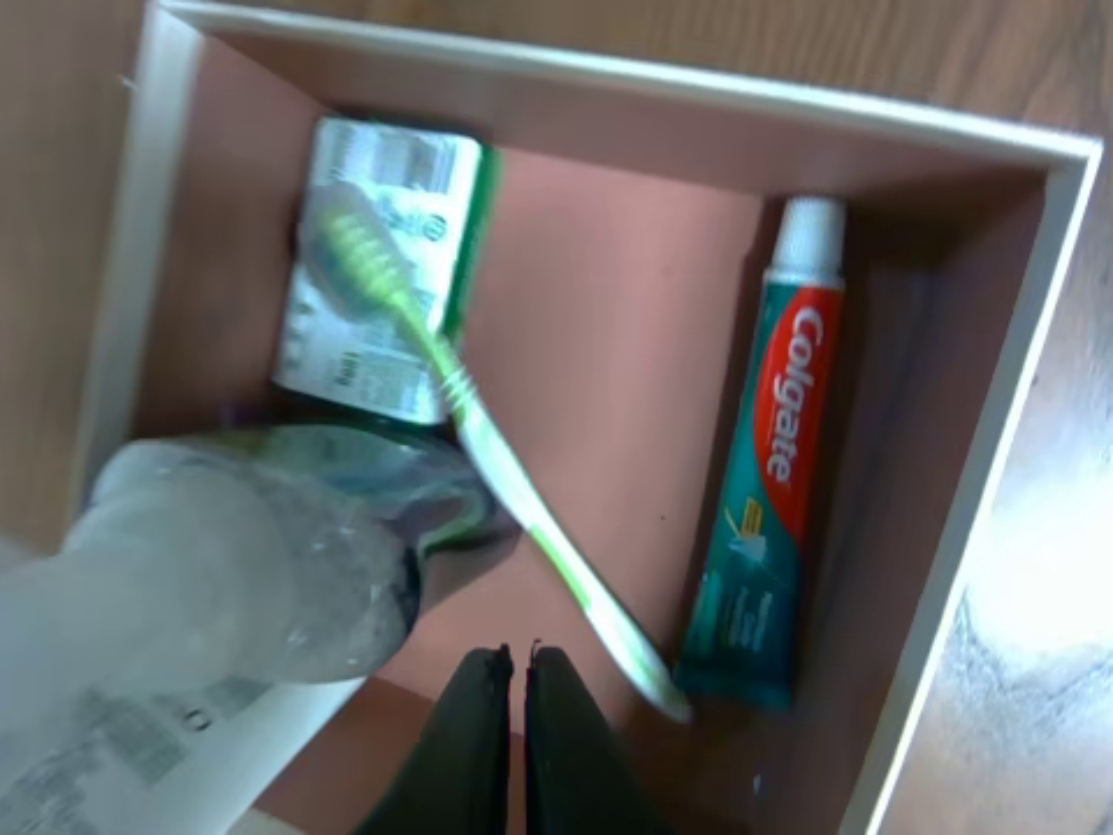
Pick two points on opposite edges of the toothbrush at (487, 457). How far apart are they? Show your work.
Real size: about 18.8 cm
Opposite edges: (311, 192), (652, 704)
Size in the image = sqrt((652 - 311)^2 + (704 - 192)^2) = 615 px
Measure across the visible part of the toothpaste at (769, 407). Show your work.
Real size: about 14.1 cm
Opposite edges: (731, 696), (798, 198)
Size in the image = sqrt((798 - 731)^2 + (696 - 198)^2) = 502 px
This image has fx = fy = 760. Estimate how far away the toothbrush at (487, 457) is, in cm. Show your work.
Depth = focal length * real size / size in the image = 760 * 18.8 / 615 = 23.2 cm
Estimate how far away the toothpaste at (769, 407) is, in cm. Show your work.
Depth = focal length * real size / size in the image = 760 * 14.1 / 502 = 21.3 cm
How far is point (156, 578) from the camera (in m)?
0.129
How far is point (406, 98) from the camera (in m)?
0.195
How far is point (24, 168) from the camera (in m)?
0.295
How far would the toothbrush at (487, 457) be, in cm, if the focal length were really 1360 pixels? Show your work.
Depth = focal length * real size / size in the image = 1360 * 18.8 / 615 = 41.6 cm
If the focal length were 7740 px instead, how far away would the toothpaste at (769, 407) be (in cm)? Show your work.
Depth = focal length * real size / size in the image = 7740 * 14.1 / 502 = 217.4 cm
